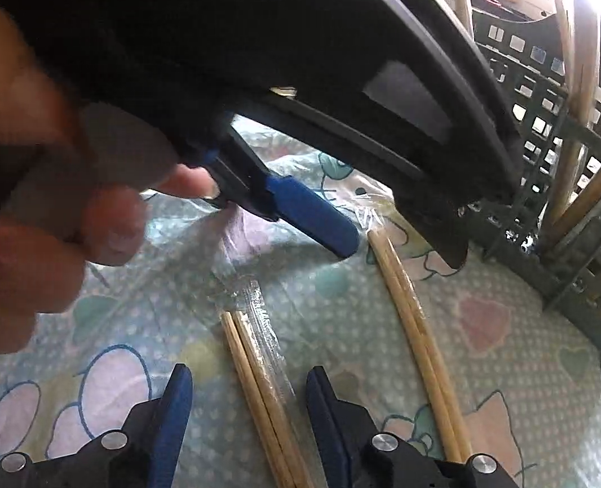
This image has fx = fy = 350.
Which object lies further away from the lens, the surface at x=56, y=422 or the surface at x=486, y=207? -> The surface at x=486, y=207.
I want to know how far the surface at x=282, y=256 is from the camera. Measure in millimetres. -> 159 millimeters.
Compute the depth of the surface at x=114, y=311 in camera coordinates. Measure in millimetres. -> 129 millimeters.
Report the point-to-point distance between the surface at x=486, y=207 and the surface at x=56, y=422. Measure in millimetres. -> 225 millimeters.
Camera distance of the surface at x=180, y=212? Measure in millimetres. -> 174 millimeters.
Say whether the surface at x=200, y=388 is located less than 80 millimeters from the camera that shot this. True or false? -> False.
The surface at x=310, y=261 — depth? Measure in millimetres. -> 159 millimeters.
